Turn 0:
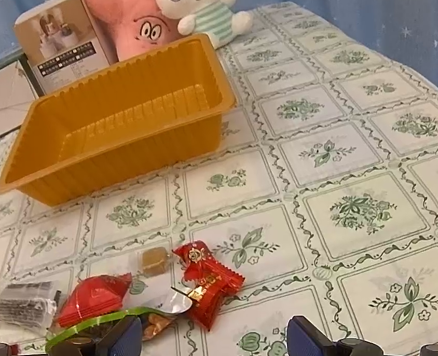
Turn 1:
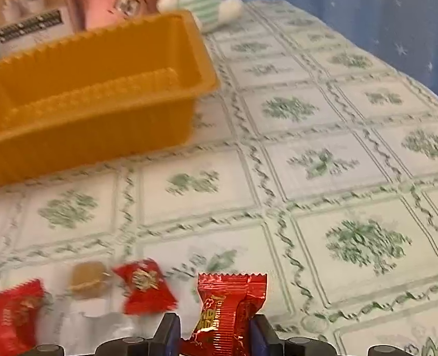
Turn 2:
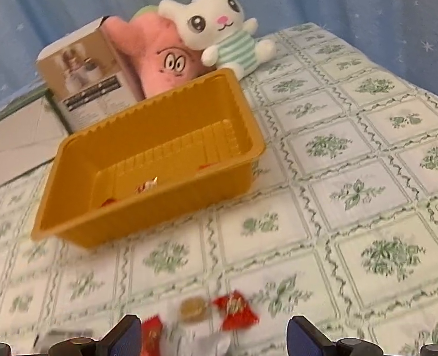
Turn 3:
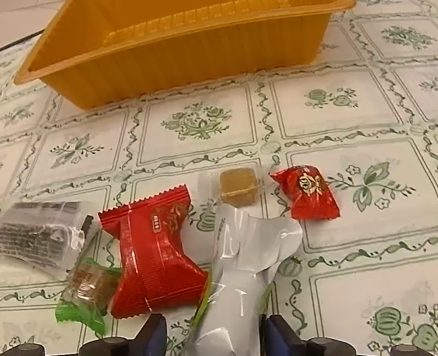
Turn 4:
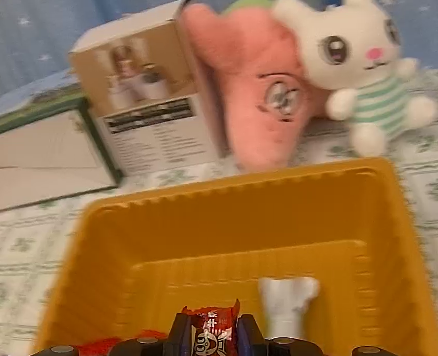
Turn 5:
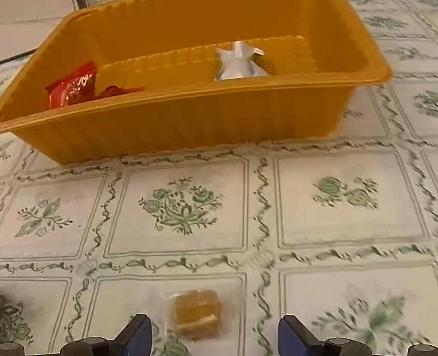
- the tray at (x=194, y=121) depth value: 24 cm
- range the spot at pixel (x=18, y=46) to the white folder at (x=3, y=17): 5 cm
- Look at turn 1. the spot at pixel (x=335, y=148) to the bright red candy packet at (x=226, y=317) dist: 21 cm
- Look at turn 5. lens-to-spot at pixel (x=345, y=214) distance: 21 cm
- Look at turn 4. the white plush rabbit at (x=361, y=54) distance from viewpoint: 35 cm
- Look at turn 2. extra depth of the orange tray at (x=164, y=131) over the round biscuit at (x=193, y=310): 23 cm
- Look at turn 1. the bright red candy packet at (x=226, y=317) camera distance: 13 cm
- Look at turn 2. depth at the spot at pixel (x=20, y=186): 66 cm
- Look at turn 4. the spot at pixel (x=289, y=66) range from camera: 40 cm
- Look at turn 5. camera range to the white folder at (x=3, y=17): 48 cm
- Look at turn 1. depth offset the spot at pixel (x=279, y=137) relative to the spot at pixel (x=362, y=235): 10 cm
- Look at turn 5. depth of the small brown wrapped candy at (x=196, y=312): 17 cm
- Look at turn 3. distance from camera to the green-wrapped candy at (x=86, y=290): 18 cm
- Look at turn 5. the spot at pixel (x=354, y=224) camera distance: 20 cm
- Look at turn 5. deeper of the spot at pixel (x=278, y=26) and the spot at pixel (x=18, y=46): the spot at pixel (x=18, y=46)
